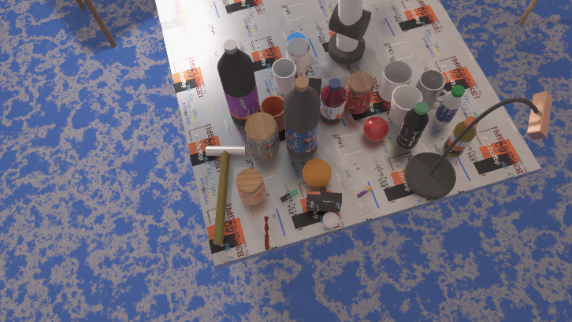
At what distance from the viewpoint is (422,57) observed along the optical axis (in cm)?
135.6

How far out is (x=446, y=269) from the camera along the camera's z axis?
197.3 cm

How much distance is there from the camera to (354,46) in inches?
51.84

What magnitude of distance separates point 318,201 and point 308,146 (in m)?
0.15

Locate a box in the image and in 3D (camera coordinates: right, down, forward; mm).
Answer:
(324, 201), at (94, 99, 1102)

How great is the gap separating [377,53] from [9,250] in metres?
1.89

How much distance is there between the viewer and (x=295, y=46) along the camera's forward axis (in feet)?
4.07

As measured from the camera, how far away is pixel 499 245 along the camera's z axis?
2.01m

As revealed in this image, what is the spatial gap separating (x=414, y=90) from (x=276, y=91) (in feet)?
1.30

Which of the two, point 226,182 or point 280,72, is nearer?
point 226,182

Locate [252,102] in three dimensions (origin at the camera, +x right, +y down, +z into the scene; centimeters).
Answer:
(-9.0, -15.7, 118.8)

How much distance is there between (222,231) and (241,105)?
0.33 meters

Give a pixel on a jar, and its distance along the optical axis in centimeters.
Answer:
[262,135], 113.2 centimeters

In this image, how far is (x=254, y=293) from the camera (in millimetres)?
1957

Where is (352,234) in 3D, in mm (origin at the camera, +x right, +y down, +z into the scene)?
(304, 334, 2051)

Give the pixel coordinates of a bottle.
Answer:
(238, 83)

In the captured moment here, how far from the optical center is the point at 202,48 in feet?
4.60

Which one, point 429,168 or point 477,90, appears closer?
point 429,168

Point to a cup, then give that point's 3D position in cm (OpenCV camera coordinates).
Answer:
(284, 71), at (-0.6, -26.3, 129.5)

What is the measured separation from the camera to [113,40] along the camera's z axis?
8.213 ft

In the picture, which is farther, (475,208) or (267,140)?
(475,208)
